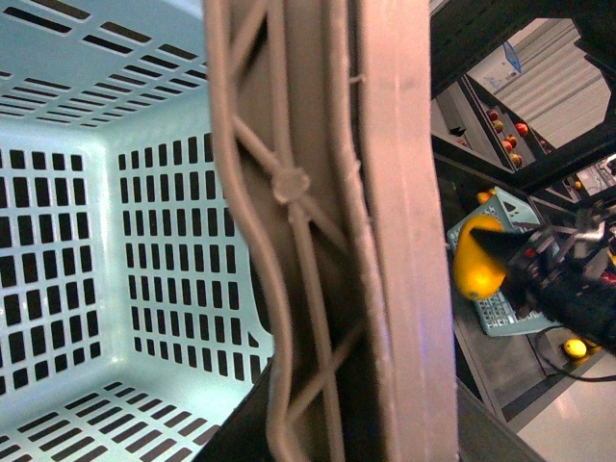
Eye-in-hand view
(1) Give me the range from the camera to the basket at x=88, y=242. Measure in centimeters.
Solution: approximately 30.5 centimeters
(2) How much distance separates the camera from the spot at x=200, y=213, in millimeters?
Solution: approximately 285 millimeters
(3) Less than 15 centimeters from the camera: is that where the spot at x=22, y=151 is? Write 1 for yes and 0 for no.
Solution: 0
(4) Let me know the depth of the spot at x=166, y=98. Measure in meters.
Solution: approximately 0.252 meters
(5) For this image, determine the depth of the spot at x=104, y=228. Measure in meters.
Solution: approximately 0.314 meters
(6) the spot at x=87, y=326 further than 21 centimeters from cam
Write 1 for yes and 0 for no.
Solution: 1
